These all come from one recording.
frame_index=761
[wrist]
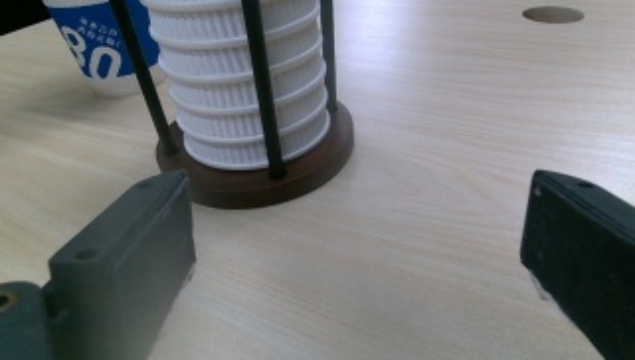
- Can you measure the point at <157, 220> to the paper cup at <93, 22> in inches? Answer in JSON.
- {"answer_in": 10.2}
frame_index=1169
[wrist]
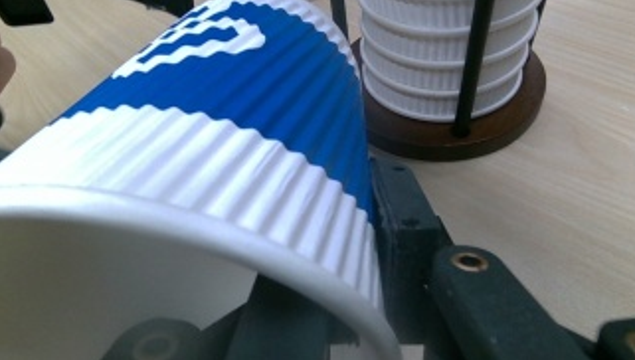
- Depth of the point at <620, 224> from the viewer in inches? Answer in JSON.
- {"answer_in": 6.6}
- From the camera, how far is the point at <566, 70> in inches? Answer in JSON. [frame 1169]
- {"answer_in": 8.9}
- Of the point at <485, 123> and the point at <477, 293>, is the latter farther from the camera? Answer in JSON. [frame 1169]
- {"answer": false}
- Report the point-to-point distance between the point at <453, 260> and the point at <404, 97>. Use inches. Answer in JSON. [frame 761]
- {"answer_in": 5.4}
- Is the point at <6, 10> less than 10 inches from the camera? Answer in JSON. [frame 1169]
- {"answer": true}
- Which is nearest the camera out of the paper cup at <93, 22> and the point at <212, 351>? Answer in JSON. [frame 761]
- {"answer": "point at <212, 351>"}
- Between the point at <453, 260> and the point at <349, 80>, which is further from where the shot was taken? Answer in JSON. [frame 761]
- {"answer": "point at <349, 80>"}
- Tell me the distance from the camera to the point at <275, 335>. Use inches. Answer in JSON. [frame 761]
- {"answer_in": 5.8}
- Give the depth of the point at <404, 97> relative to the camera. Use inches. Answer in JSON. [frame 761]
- {"answer_in": 10.8}
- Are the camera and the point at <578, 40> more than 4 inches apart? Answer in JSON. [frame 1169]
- {"answer": true}
